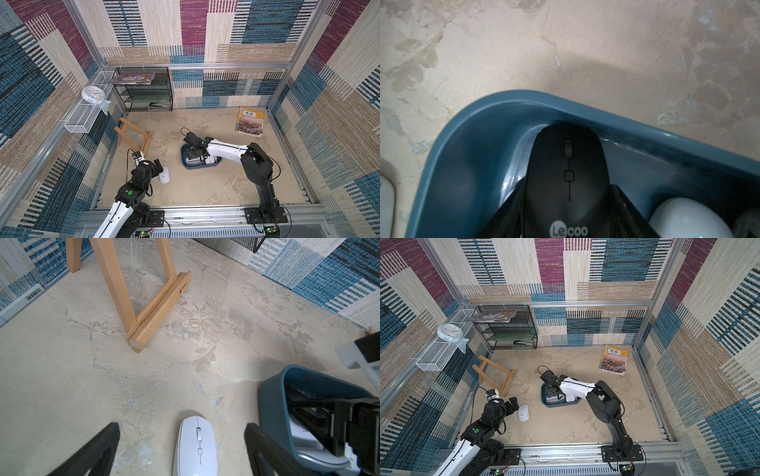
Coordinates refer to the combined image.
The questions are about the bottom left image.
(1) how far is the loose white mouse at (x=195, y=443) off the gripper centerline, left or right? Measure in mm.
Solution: right 15 millimeters
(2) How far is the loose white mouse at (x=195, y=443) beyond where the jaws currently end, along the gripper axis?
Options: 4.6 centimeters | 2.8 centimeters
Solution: 4.6 centimeters
